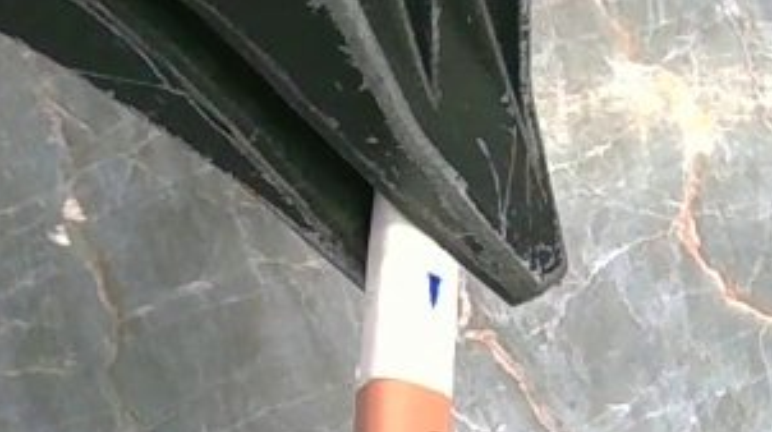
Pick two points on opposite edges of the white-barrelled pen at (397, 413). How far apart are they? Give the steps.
Physical span ≈ 1.2 cm
Edges: (356, 411), (450, 416)
Apparent span = sqrt((450 - 356)^2 + (416 - 411)^2) = 94 px
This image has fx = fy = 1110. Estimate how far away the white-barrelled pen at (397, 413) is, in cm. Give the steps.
Distance from the camera = focal length * physical span / apparent span = 1110 * 1.2 / 94 = 14.2 cm
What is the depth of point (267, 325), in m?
0.28
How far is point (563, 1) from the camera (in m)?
0.29
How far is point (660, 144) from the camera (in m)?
0.30
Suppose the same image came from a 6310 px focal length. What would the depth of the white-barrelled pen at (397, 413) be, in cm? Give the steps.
Distance from the camera = focal length * physical span / apparent span = 6310 * 1.2 / 94 = 80.6 cm
